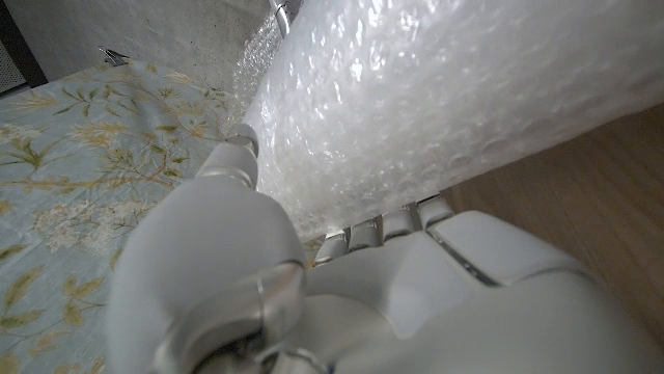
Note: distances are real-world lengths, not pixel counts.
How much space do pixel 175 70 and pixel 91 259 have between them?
87.4cm

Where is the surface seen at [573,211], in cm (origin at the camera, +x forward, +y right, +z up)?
(15.4, 16.4, -1.1)

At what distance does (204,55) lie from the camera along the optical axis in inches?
35.82

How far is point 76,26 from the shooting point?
3.115 feet

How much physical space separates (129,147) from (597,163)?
0.728 metres

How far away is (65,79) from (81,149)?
0.309m

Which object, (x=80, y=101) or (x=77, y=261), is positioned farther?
(x=80, y=101)

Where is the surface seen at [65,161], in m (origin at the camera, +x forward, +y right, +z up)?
(0.445, -0.503, 0.056)

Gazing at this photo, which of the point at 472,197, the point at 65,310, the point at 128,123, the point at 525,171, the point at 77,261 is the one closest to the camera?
the point at 525,171

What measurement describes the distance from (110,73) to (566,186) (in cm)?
104.4

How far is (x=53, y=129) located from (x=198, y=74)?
0.567 m

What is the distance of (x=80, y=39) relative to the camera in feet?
3.219

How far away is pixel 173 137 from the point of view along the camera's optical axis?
23.55 inches

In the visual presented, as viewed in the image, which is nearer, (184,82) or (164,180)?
(164,180)

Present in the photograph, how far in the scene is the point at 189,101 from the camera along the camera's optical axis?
74.4 centimetres

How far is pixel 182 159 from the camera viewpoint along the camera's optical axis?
558 mm

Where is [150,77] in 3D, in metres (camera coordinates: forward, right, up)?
(0.762, -0.581, 0.351)

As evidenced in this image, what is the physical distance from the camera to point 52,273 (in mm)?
322

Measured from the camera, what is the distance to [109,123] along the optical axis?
0.549 metres

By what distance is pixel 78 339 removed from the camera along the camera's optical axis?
29.1cm

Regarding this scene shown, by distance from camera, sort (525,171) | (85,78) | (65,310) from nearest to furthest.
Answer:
(525,171), (65,310), (85,78)

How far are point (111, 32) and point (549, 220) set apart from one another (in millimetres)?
1428

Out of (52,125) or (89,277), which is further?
(52,125)
